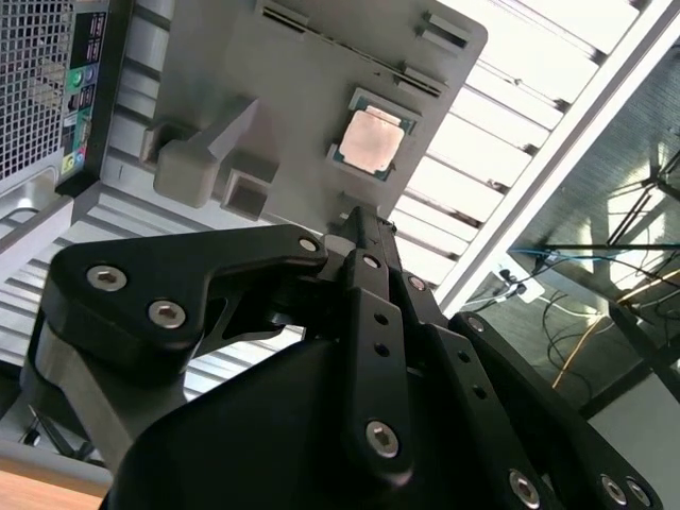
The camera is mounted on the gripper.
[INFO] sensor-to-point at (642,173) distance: 1.215 meters
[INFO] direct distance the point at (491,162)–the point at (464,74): 0.079 meters
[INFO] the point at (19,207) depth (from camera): 0.302 meters
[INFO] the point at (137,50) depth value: 0.323 meters
